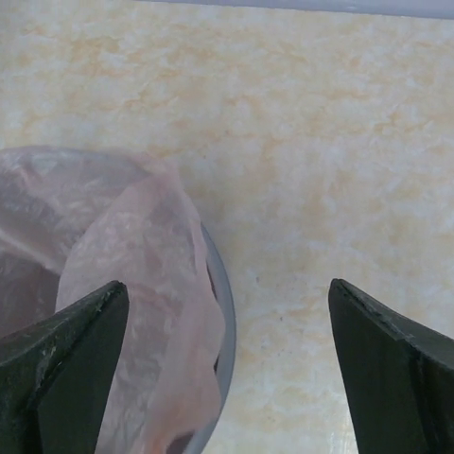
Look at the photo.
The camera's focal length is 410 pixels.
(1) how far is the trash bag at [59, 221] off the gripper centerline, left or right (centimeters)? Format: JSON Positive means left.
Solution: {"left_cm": 12.0}
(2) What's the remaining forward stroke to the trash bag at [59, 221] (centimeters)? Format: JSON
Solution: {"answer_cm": 10.6}
